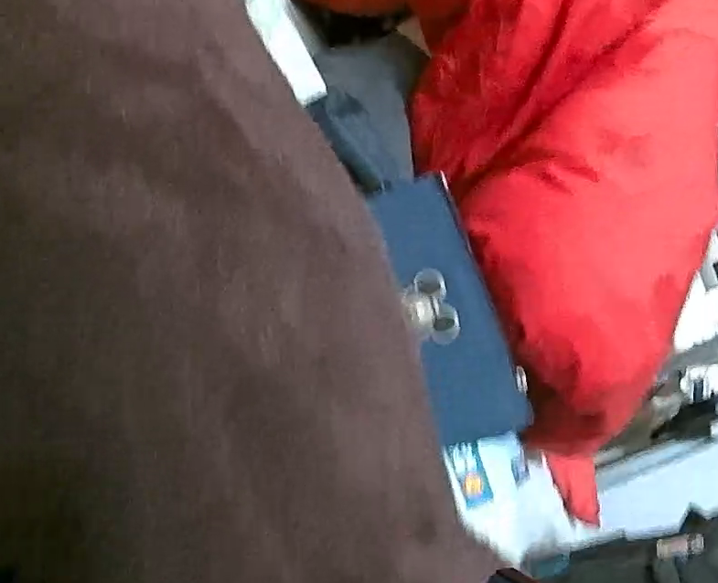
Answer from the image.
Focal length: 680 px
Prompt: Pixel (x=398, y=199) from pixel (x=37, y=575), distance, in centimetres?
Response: About 41.2 cm

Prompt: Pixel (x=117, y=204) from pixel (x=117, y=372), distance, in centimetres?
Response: About 4.1 cm

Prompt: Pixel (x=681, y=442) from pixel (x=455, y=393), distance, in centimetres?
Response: About 139.9 cm

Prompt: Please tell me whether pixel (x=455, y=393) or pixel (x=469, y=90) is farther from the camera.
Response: Pixel (x=469, y=90)

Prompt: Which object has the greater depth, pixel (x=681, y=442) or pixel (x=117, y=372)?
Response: Pixel (x=681, y=442)

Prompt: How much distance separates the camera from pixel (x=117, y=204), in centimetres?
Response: About 14.6 cm

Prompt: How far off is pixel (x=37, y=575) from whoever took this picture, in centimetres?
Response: About 11.0 cm

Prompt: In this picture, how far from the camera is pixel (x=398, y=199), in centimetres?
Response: About 49.4 cm

